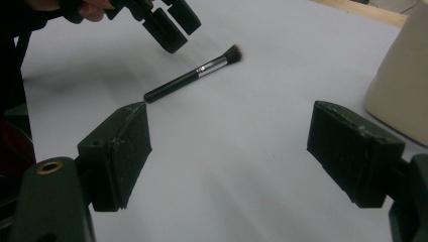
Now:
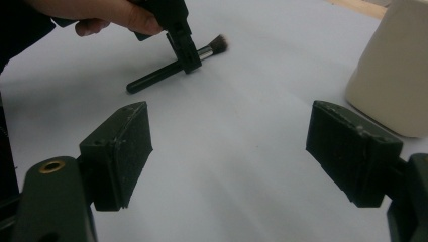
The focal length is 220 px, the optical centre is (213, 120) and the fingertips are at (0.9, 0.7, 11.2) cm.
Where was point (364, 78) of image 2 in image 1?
[385, 87]
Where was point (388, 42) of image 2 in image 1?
[410, 51]
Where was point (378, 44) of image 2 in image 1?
[399, 53]
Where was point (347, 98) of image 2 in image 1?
[366, 107]
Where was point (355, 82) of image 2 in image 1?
[375, 91]
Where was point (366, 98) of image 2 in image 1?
[387, 107]
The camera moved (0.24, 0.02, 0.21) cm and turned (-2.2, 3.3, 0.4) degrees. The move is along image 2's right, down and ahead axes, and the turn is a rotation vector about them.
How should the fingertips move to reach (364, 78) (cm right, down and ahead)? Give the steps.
Match in image 1: (385, 87)
Lens distortion: small
With the camera's turn undone = (385, 87) rotated by (2.2, -3.3, -0.4) degrees = (366, 79)
Parallax in x = 366 - 364 = 2 px, too small to triangulate
Depth ~ 19.6 cm
Right of the camera ~ 13.6 cm
Down from the camera ~ -3.8 cm
Offset = (right, down, depth) - fingertips = (13.6, -3.8, 19.6) - (0.9, 0.7, 11.2) = (12.7, -4.5, 8.4) cm
Between the fingers? no
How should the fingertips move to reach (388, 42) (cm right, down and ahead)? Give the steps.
Match in image 1: (410, 51)
Lens distortion: small
With the camera's turn undone = (410, 51) rotated by (2.2, -3.3, -0.4) degrees = (390, 44)
Parallax in x = 390 - 388 = 2 px, too small to triangulate
Depth ~ 16.7 cm
Right of the camera = (x - centre x) * depth / focal length = (388 - 213) * 16.7 / 220 = 13.3 cm
Down from the camera = (y - centre y) * depth / focal length = (42 - 120) * 16.7 / 220 = -5.9 cm
Offset = (right, down, depth) - fingertips = (13.3, -5.9, 16.7) - (0.9, 0.7, 11.2) = (12.4, -6.6, 5.5) cm
Between the fingers? no
